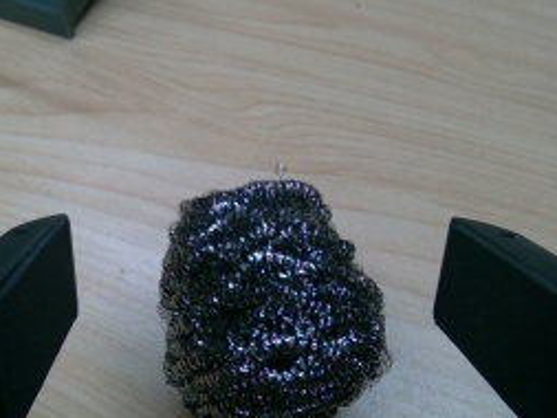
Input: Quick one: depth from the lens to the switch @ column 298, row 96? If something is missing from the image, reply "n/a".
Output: n/a
